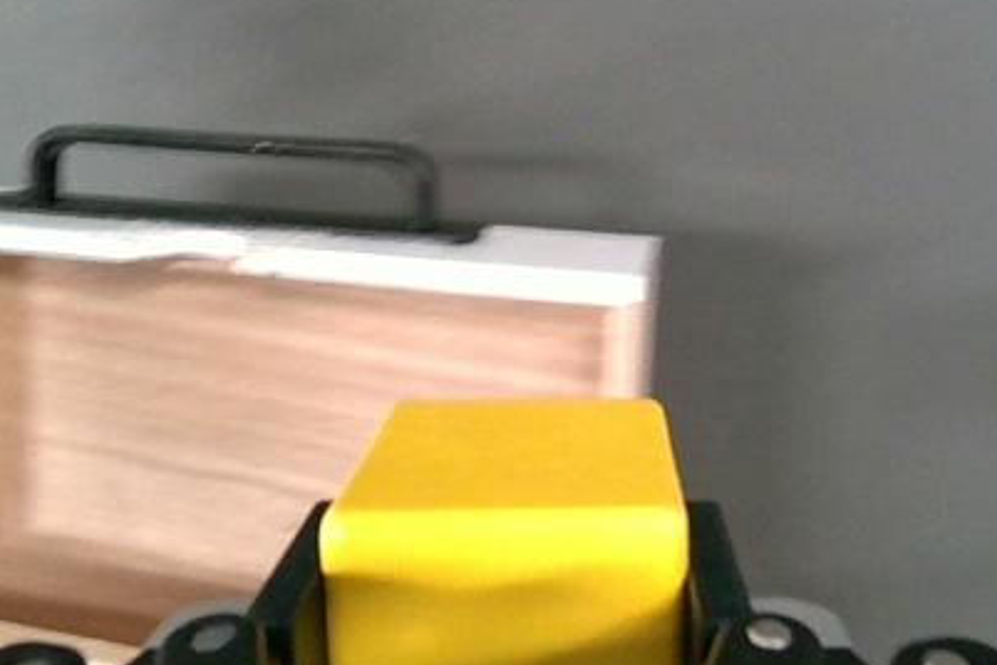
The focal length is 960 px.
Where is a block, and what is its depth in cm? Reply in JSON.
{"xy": [507, 549], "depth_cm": 12.3}
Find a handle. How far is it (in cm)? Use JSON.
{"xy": [43, 194], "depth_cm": 37.1}
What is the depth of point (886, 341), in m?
0.472
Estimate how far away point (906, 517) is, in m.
0.487
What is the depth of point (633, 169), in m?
0.474
